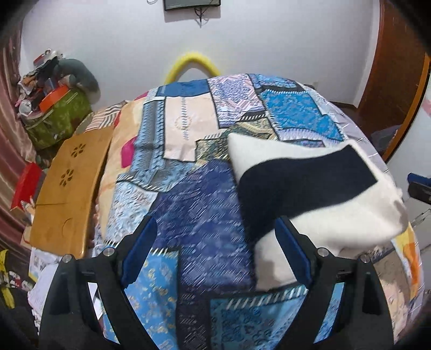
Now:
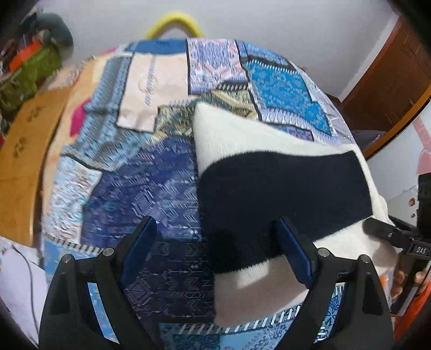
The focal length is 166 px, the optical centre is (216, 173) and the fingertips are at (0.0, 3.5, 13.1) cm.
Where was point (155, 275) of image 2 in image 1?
[208, 259]
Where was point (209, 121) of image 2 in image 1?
[240, 145]
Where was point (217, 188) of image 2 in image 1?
[250, 190]
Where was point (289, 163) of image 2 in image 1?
[299, 164]
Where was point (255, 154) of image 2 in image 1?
[272, 161]
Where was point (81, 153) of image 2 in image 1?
[136, 179]
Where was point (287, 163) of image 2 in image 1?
[298, 164]
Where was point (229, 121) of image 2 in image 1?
[254, 143]
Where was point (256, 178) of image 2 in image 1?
[278, 178]
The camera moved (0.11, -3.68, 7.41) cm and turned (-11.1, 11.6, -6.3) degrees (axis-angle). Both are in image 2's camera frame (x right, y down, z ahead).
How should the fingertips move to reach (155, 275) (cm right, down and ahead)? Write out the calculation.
In image 1: (208, 259)
Lens distortion: too large to triangulate
Depth by eye ≈ 14.7 cm
Right of the camera ≈ -6.5 cm
Down from the camera ≈ 11.0 cm
From the fingertips = (right, down, depth) - fingertips = (-6.5, 11.0, 14.7) - (0.0, 3.5, 13.1) = (-6.5, 7.5, 1.6) cm
Between the fingers? no
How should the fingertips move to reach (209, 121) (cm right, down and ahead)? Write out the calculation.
In image 1: (240, 145)
Lens distortion: small
Corrected for the turn = (240, 145) rotated by (11.1, -11.6, 6.3) degrees = (211, 112)
Parallax in y = 112 - 121 = -9 px, too small to triangulate
Depth by eye ≈ 18.3 cm
Right of the camera ≈ -0.7 cm
Down from the camera ≈ -6.0 cm
From the fingertips = (right, down, depth) - fingertips = (-0.7, -6.0, 18.3) - (0.0, 3.5, 13.1) = (-0.7, -9.5, 5.2) cm
Between the fingers? no
